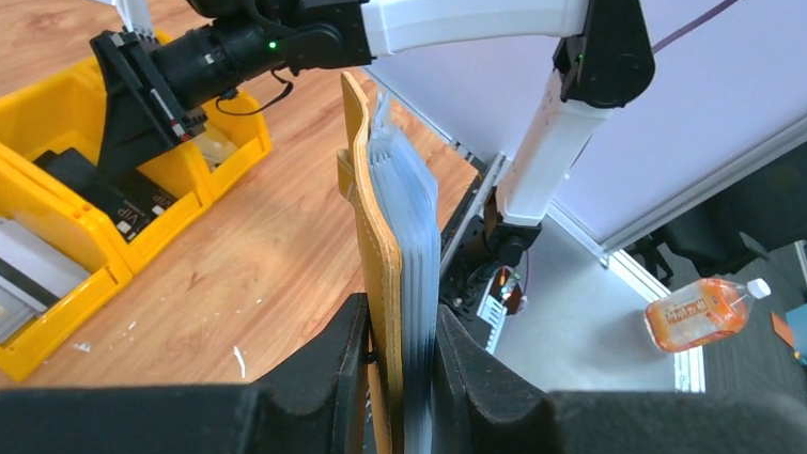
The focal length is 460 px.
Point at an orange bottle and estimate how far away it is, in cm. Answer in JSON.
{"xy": [702, 313], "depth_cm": 79.8}
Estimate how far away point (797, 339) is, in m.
3.47
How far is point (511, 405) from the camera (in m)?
0.07
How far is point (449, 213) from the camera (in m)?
0.76
